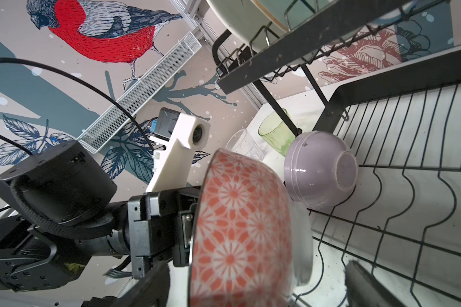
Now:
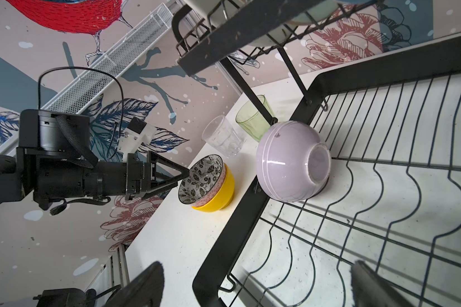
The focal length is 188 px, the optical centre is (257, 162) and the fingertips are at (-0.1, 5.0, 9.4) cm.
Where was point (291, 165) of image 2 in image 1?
[319, 172]
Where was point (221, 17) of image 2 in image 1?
[263, 43]
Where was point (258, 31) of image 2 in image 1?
[299, 52]
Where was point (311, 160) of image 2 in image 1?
[339, 168]
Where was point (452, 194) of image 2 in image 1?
out of view
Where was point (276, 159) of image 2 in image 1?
[304, 167]
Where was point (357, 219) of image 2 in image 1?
[389, 225]
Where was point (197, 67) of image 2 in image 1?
[236, 86]
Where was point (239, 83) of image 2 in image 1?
[266, 98]
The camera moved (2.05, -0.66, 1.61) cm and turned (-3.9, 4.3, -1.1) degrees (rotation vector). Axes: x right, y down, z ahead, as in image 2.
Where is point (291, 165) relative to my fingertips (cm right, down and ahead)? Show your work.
Same point in image 1: (319, 172)
Lens distortion: small
With the camera's turn undone = (319, 172) rotated by (3.9, -4.3, 1.1) degrees = (304, 160)
Shift in x = 304 - 291 = 13 px
Pixels from centre = 304 - 257 = 47 px
Depth = (focal length × move right - pixels from centre × move ahead) / shift = (188 × 2.05 - 47 × 1.61) / 13 = (385.4 - 75.67) / 13 = 309.73 / 13 = 23.8 cm
Right of the camera = (x - centre x) × depth / focal length = (291 - 257) × 23.8 / 188 = 4.3 cm
Down from the camera = (y - centre y) × depth / focal length = (165 - 162) × 23.8 / 188 = 0.4 cm
From the fingertips = (right, down, depth) - fingertips = (4.3, 0.4, 23.8) - (-0.1, 5.0, 9.4) = (4.4, -4.6, 14.4) cm
Between the fingers? no
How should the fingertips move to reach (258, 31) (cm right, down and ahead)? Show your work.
Same point in image 1: (299, 52)
Lens distortion: small
With the camera's turn undone = (299, 52) rotated by (3.9, -4.3, 1.1) degrees = (288, 37)
Shift in x = 288 - 258 = 30 px
Pixels from centre = 288 - 257 = 31 px
Depth = (focal length × move right - pixels from centre × move ahead) / shift = (188 × 2.05 - 31 × 1.61) / 30 = (385.4 - 49.91) / 30 = 335.49 / 30 = 11.2 cm
Right of the camera ≈ 0.1 cm
Down from the camera ≈ -7.4 cm
From the fingertips = (right, down, depth) - fingertips = (0.1, -7.4, 11.2) - (-0.1, 5.0, 9.4) = (0.2, -12.4, 1.8) cm
Between the fingers? no
